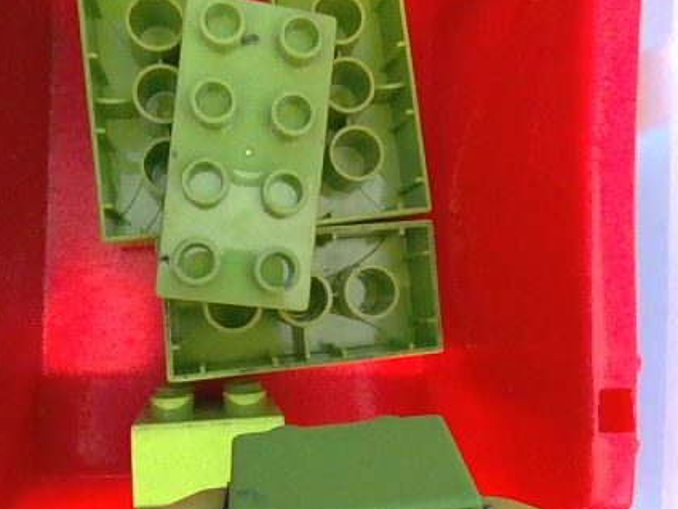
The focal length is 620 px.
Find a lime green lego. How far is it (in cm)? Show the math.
Position in the image: (255, 71)
Endpoints: (230, 303), (262, 4)
Span in pixels = sqrt((262 - 230)^2 + (303 - 4)^2) = 301 px
Physical span: about 6.2 cm
Distance from the camera = focal length * physical span / span in pixels = 620 * 6.2 / 301 = 12.8 cm
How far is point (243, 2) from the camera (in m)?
0.127
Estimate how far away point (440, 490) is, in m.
0.080
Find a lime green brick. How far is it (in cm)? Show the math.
Position in the image: (179, 437)
Endpoints: (132, 456), (277, 408)
Span in pixels = sqrt((277 - 132)^2 + (456 - 408)^2) = 153 px
Physical span: about 3.1 cm
Distance from the camera = focal length * physical span / span in pixels = 620 * 3.1 / 153 = 12.6 cm
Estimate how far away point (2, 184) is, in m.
0.122
